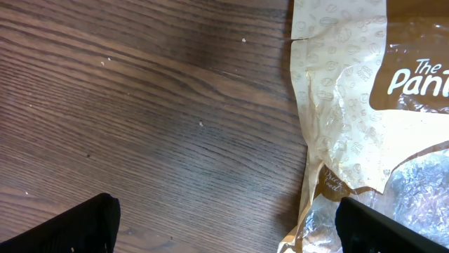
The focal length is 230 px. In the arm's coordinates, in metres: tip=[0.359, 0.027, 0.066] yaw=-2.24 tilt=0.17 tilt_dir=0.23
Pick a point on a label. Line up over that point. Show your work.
Label: at (410, 88)
Spot straight below the gripper: (238, 139)
Error right in the image ~ 0.088 m
Error up in the image ~ 0.044 m
Image right, in the arm's axes = (cos(yaw), sin(yaw)) = (cos(-2.24), sin(-2.24)) = (-0.620, -0.784)
Image up, in the arm's axes = (-sin(yaw), cos(yaw)) = (0.784, -0.620)
Move = error right * image right + error up * image up = 0.088 * (-0.620, -0.784) + 0.044 * (0.784, -0.620) = (-0.020, -0.096) m
New position = tip + move = (0.359, 0.027) + (-0.020, -0.096) = (0.339, -0.069) m
Length of the move = sqrt((-0.020)**2 + (-0.096)**2) = 0.098 m
Lined up to begin with (within 0.02 m)? 0.098 >= 0.02, so no
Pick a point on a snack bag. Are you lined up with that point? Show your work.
Snack bag: at (370, 66)
Spot straight below the gripper: (238, 139)
Error right in the image ~ 0.066 m
Error up in the image ~ 0.055 m
Image right, in the arm's axes = (cos(yaw), sin(yaw)) = (cos(-2.24), sin(-2.24)) = (-0.620, -0.784)
Image up, in the arm's axes = (-sin(yaw), cos(yaw)) = (0.784, -0.620)
Move = error right * image right + error up * image up = 0.066 * (-0.620, -0.784) + 0.055 * (0.784, -0.620) = (0.002, -0.086) m
New position = tip + move = (0.359, 0.027) + (0.002, -0.086) = (0.361, -0.059) m
Length of the move = sqrt(0.002**2 + (-0.086)**2) = 0.086 m
Lined up (within 0.02 m)? 0.086 >= 0.02, so no
